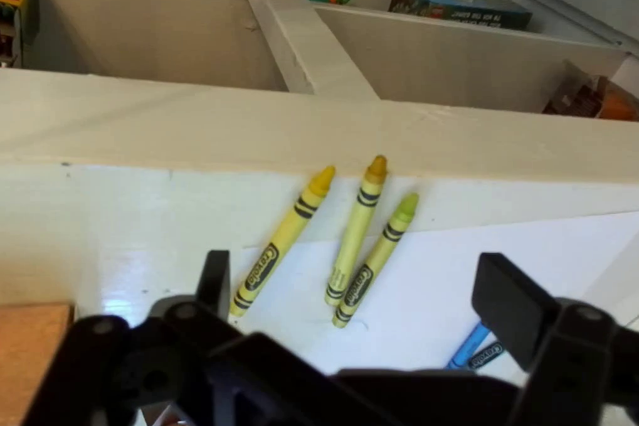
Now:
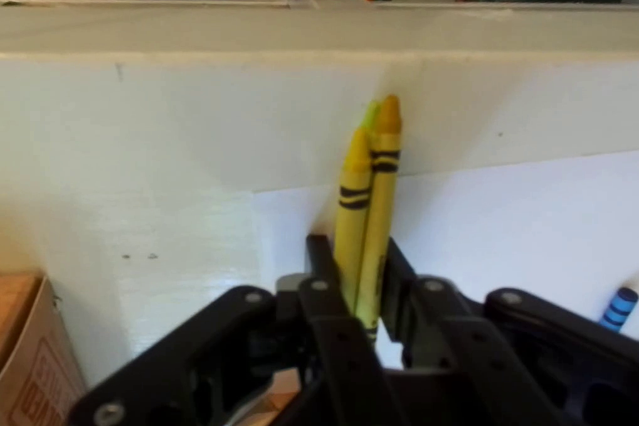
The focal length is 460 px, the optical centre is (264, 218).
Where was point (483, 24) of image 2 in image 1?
[429, 129]
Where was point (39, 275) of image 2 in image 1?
[71, 306]
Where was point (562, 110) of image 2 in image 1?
[475, 206]
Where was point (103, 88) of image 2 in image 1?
[155, 184]
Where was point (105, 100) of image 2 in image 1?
[155, 191]
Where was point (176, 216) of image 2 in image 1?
[191, 265]
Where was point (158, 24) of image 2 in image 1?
[188, 116]
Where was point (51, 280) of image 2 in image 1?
[80, 309]
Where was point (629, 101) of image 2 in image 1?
[517, 203]
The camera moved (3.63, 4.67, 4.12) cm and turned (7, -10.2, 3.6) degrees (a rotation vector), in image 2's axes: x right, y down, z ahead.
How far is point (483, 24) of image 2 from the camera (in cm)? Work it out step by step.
In image 1: (429, 129)
Lens distortion: small
Without the rotation = (429, 129) rotated by (-7, 10.2, -3.6) degrees = (520, 168)
Disparity in y = 168 - 24 = 144 px
Pixels from centre = 168 - 218 = -50 px
Depth = (focal length * move down - pixels from centre * move ahead) / disparity = (460 * 4.67 - (-50) * 4.12) / 144 = (2148.2 - (-206)) / 144 = 2354.2 / 144 = 16.3 cm
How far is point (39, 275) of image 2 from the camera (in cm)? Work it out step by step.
In image 1: (71, 306)
Lens distortion: small
Without the rotation = (71, 306) rotated by (-7, 10.2, -3.6) degrees = (164, 369)
Disparity in x = 164 - 39 = 125 px
Pixels from centre = 164 - 264 = -100 px
Depth = (focal length * move right - pixels from centre * move ahead) / disparity = (460 * 3.63 - (-100) * 4.12) / 125 = (1669.8 - (-412)) / 125 = 2081.8 / 125 = 16.7 cm
